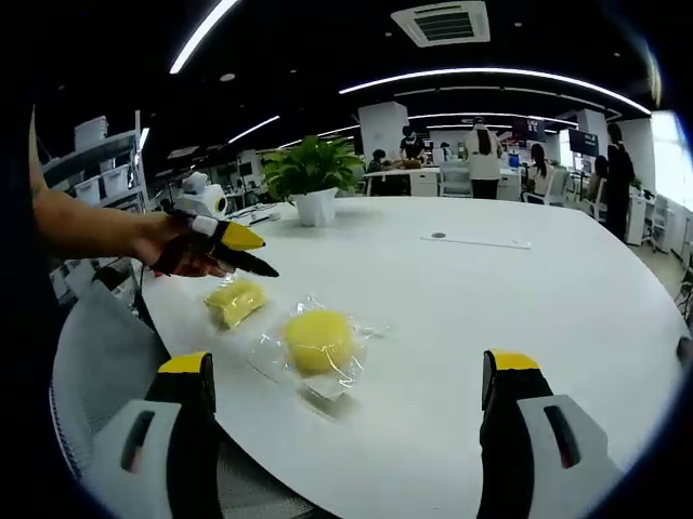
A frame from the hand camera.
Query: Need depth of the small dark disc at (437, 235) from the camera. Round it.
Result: 58 centimetres
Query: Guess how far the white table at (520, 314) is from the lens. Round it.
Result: 25 centimetres
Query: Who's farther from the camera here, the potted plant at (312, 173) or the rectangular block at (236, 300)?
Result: the potted plant
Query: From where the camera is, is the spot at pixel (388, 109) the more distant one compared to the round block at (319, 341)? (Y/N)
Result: Y
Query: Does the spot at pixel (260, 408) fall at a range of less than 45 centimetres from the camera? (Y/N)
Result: Y
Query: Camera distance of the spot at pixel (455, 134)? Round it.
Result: 528 centimetres
